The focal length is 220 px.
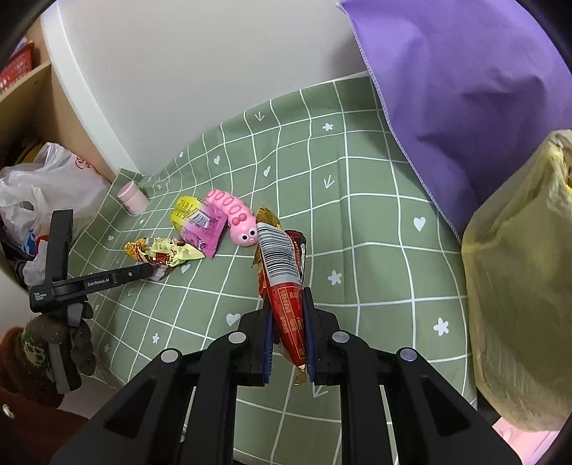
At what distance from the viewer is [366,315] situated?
0.563 ft

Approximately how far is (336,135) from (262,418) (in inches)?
12.96

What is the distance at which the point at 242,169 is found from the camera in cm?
34.8

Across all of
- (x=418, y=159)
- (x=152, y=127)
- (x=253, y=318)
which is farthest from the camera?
(x=152, y=127)

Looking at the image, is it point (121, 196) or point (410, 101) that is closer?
point (410, 101)

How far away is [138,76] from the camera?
27.1 centimetres

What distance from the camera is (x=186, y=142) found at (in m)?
0.402

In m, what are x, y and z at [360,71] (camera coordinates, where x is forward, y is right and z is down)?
(0.236, 0.107, -0.243)

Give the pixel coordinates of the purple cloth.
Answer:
(465, 89)

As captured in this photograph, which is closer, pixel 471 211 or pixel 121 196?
pixel 471 211

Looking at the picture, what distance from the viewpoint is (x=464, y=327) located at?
13.0 centimetres

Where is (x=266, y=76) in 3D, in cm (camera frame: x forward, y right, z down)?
(27.2, -3.0, -25.3)

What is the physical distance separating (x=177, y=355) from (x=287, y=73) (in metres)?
0.356

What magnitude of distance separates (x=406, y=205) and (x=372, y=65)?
5.83 inches

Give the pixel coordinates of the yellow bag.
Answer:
(526, 286)

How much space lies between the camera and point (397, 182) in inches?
8.15

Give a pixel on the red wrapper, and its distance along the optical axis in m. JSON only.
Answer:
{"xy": [286, 286], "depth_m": 0.108}

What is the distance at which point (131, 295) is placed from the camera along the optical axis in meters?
0.294

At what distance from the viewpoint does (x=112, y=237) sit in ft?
1.350

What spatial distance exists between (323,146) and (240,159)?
0.500 ft
